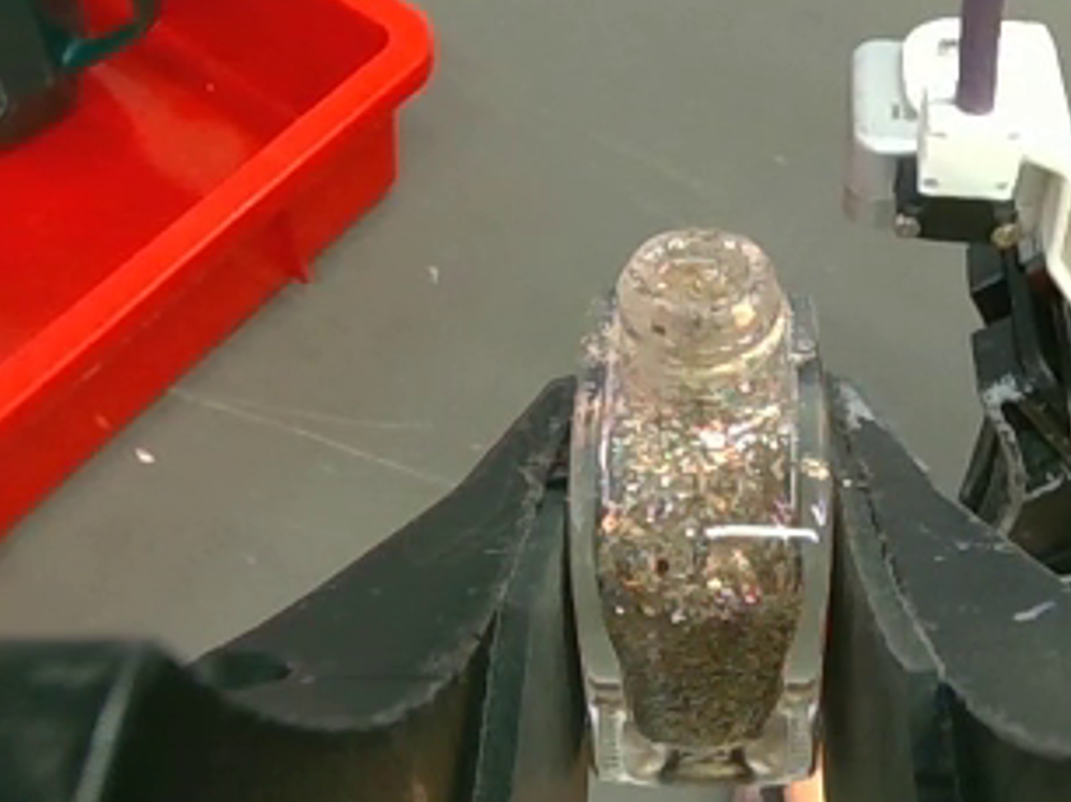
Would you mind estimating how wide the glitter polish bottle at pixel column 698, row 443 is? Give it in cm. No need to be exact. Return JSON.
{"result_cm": 2}

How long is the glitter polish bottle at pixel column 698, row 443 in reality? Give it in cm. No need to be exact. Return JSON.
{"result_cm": 5}

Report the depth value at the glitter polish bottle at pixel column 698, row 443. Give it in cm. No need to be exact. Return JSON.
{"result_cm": 10}

